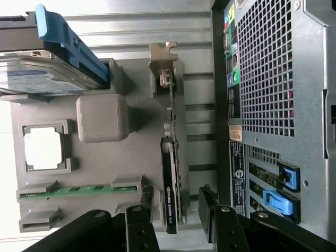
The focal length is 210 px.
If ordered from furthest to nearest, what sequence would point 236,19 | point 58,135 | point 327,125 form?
point 58,135 > point 236,19 > point 327,125

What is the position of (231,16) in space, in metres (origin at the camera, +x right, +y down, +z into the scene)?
(0.070, -0.122, 0.231)

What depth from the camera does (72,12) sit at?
0.867ft

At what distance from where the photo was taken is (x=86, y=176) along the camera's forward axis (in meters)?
0.264

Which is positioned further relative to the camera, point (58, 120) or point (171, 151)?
point (58, 120)

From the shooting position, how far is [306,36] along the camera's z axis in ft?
0.385

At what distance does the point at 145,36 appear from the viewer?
269mm

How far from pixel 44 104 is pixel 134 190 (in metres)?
0.154

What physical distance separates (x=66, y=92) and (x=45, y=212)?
0.502 feet

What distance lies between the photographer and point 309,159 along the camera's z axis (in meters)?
0.119

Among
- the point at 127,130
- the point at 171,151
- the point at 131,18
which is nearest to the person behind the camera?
the point at 127,130

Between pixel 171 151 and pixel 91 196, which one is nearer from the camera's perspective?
pixel 171 151

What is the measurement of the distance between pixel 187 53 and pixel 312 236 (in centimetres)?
23.7

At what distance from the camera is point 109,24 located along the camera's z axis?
0.267 metres

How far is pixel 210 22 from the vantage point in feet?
0.888

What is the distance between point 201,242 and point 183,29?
0.926 feet

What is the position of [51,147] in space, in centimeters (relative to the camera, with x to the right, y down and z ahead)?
(-13.9, 2.5, 24.6)

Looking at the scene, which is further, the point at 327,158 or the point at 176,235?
the point at 176,235

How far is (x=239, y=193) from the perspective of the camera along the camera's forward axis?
0.854 ft

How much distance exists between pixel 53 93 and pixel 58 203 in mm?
138

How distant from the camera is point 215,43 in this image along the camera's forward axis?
0.837ft

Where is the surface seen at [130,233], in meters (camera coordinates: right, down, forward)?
(-0.014, 0.042, 0.080)

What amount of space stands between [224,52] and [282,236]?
0.715ft
